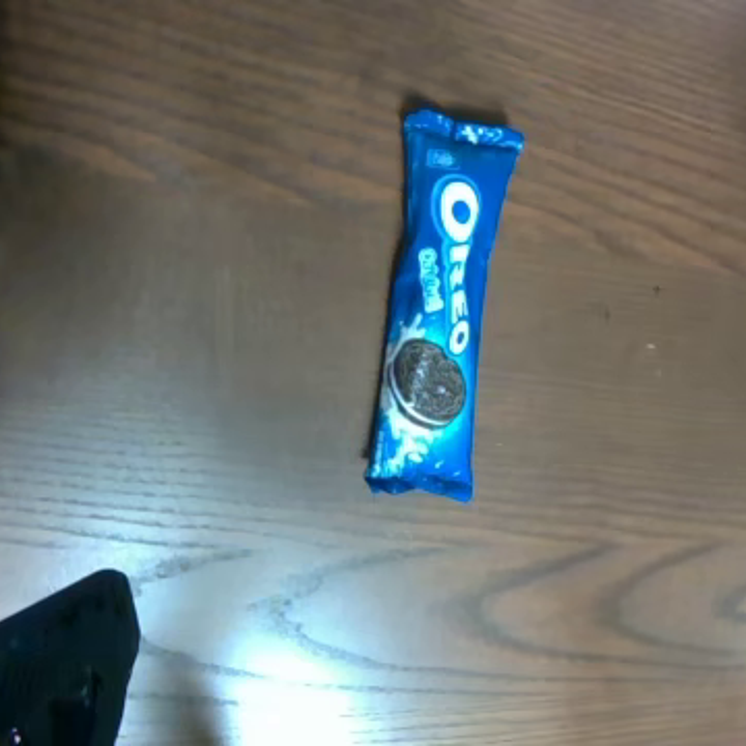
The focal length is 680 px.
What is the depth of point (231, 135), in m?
0.330
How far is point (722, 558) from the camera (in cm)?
45.4
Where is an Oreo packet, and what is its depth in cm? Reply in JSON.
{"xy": [461, 154], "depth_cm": 34.3}
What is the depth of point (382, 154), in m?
0.355
